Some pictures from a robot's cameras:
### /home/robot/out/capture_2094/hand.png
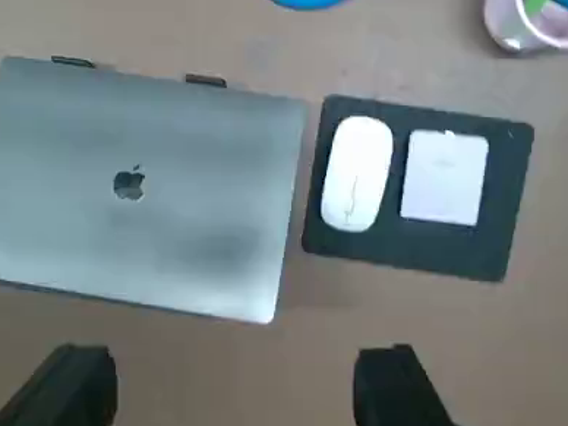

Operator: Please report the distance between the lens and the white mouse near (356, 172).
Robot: The white mouse near (356, 172) sits 545 millimeters from the camera.
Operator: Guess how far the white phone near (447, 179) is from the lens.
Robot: Along the camera's viewing axis, the white phone near (447, 179) is 560 millimeters out.
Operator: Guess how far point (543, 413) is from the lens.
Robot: Relative to the camera, point (543, 413) sits at a depth of 607 millimeters.
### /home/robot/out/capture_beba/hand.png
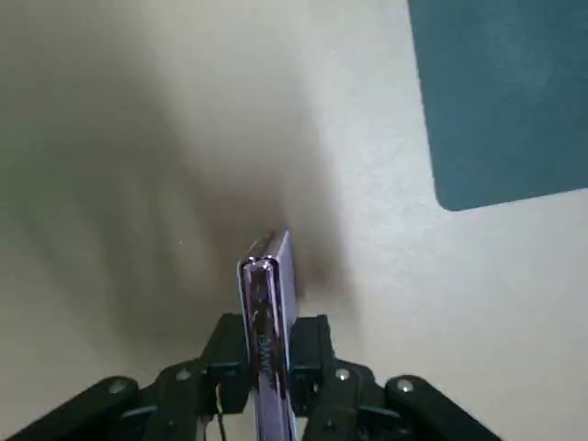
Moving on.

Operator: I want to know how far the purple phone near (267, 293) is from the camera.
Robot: The distance from the camera to the purple phone near (267, 293) comes out to 115 millimeters.
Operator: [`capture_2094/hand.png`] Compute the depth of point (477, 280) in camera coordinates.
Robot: By my estimate, point (477, 280) is 584 millimeters from the camera.
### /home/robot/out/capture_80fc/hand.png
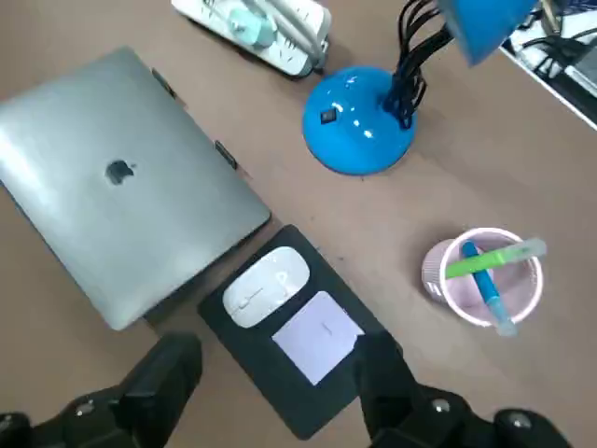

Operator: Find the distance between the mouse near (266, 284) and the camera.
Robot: Along the camera's viewing axis, the mouse near (266, 284) is 422 millimeters out.
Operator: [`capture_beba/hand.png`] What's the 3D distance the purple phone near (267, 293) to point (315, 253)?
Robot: The 3D distance between the purple phone near (267, 293) and point (315, 253) comes to 99 millimeters.
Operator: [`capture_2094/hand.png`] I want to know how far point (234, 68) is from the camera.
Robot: The image puts point (234, 68) at a depth of 559 millimeters.
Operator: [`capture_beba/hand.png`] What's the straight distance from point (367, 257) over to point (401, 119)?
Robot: Taking depth into account, point (367, 257) and point (401, 119) are 82 millimeters apart.
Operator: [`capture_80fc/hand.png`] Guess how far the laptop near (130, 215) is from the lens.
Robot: The distance from the camera to the laptop near (130, 215) comes out to 407 millimeters.
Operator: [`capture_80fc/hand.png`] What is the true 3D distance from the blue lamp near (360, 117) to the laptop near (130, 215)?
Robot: The segment joining the blue lamp near (360, 117) and the laptop near (130, 215) has a length of 293 millimeters.
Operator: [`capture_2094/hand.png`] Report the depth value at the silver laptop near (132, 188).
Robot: Measured from the camera, the silver laptop near (132, 188) is 524 millimeters away.
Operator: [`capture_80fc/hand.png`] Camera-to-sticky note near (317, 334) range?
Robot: The scene depth at the sticky note near (317, 334) is 432 millimeters.
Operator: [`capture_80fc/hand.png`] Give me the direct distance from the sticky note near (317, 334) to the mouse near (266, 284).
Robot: A string stretched from the sticky note near (317, 334) to the mouse near (266, 284) would measure 86 millimeters.
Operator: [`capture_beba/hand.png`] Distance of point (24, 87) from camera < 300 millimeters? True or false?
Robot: True
